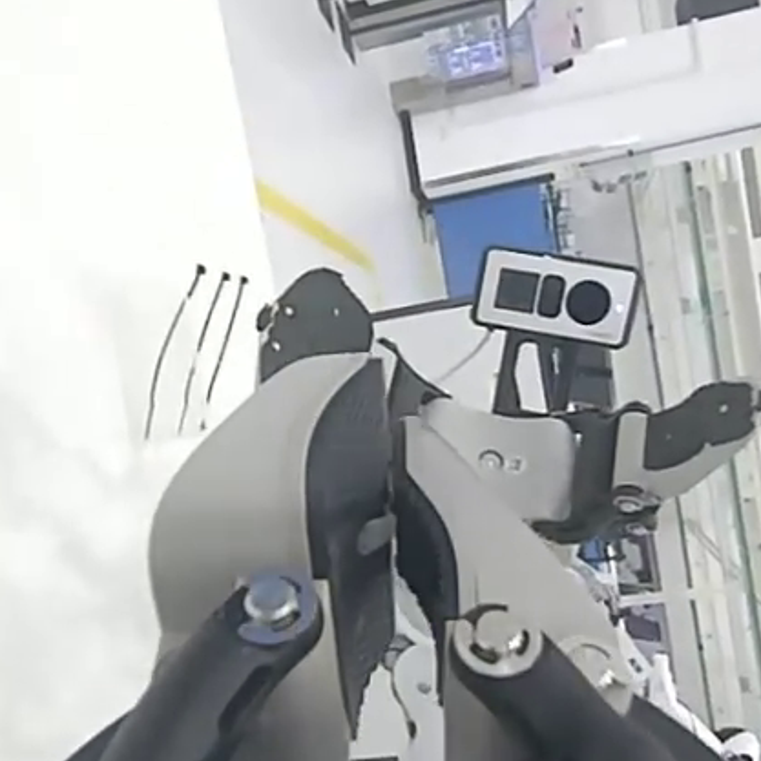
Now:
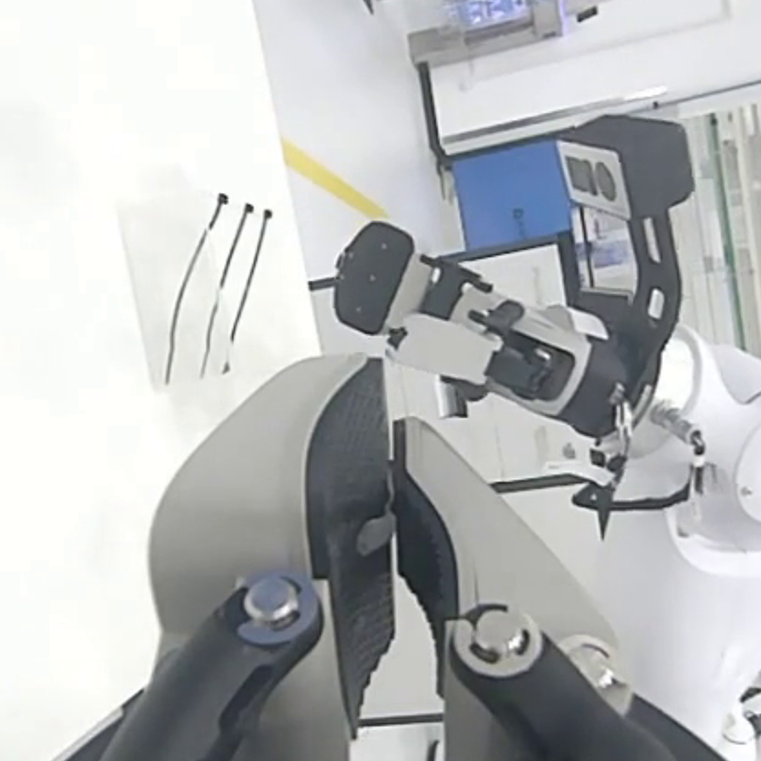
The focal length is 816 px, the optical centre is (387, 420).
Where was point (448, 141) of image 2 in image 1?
[429, 185]
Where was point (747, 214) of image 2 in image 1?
[722, 257]
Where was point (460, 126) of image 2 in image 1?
[441, 171]
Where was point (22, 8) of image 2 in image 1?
[10, 101]
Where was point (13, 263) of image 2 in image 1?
out of view
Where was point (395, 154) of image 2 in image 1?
[377, 198]
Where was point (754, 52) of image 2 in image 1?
[724, 103]
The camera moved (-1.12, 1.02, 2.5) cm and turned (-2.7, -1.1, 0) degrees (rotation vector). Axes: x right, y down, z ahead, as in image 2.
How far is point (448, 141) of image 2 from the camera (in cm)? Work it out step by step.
Match in image 1: (429, 185)
Lens distortion: small
Corrected for the turn = (429, 185) rotated by (2.7, 1.1, 0) degrees = (445, 142)
Parallax in x = 445 − 448 = -3 px, too small to triangulate
Depth by eye ≈ 477.3 cm
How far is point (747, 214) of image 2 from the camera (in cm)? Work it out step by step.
Match in image 1: (722, 257)
Lens distortion: small
Corrected for the turn = (722, 257) rotated by (2.7, 1.1, 0) degrees = (744, 215)
Parallax in x = 744 − 747 = -3 px, too small to triangulate
Depth by eye ≈ 519.0 cm
